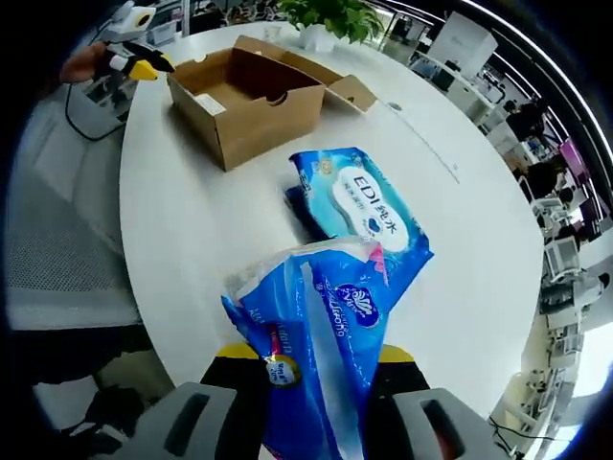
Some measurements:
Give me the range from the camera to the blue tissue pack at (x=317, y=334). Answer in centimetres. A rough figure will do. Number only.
7
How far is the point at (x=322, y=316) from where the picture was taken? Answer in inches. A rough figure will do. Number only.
3
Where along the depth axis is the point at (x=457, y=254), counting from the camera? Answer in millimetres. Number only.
263
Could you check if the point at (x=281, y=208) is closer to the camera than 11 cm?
Nope
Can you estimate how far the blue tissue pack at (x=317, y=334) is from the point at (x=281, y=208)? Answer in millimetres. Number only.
179
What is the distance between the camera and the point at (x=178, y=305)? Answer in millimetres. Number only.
167
